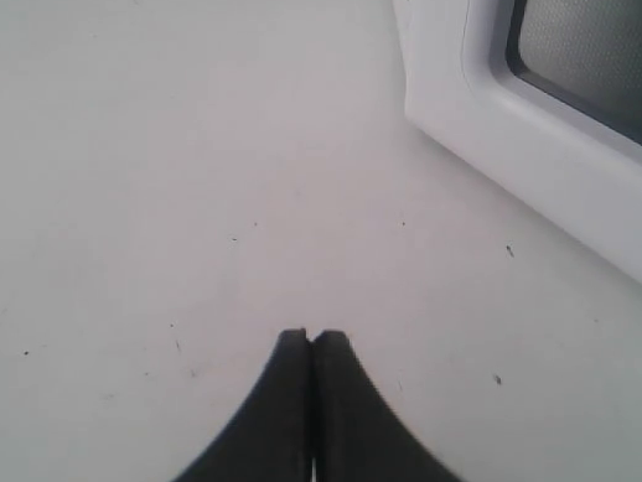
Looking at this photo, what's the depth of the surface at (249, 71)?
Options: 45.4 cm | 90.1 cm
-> 45.4 cm
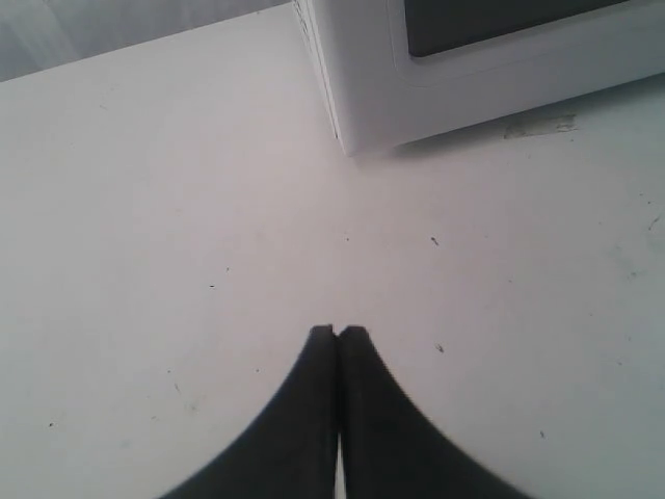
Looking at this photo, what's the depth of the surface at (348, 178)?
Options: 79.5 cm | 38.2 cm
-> 38.2 cm
